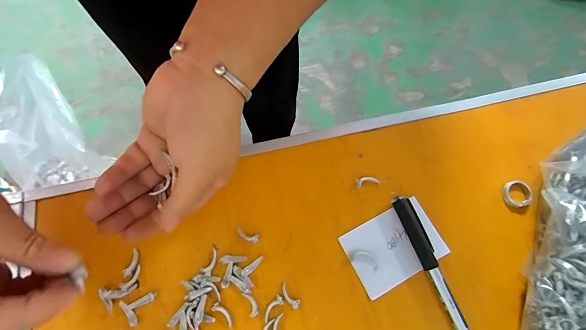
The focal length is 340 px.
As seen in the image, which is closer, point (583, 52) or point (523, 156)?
point (523, 156)

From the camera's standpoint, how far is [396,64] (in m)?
1.121

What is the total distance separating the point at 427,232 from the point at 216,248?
0.550ft

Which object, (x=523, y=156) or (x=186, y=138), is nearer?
(x=186, y=138)

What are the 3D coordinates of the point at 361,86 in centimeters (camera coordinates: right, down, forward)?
(22.3, -25.4, 110.2)

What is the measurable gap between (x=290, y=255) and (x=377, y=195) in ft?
0.286

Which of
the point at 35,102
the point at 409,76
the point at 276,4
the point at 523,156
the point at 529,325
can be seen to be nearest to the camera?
the point at 276,4

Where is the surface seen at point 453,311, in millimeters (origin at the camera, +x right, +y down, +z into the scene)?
(116, 105, 244)

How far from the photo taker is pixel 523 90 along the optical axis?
0.293m

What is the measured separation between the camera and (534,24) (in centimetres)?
115.9

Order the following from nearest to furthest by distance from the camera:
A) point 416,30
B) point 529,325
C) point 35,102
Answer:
point 529,325 → point 35,102 → point 416,30

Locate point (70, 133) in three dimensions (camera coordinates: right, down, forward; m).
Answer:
(-0.431, -0.060, 0.656)

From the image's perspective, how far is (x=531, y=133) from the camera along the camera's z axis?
11.31 inches

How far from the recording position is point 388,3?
112.7 centimetres

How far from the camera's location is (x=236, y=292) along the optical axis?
10.19 inches

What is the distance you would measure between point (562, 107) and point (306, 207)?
23.7cm

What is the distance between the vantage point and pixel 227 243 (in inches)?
10.66

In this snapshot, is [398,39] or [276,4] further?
[398,39]

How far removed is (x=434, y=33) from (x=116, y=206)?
1268mm

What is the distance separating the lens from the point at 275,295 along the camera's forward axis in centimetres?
25.9

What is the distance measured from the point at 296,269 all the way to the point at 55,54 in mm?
1236

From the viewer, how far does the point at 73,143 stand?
650mm

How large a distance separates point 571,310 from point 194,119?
0.267 meters
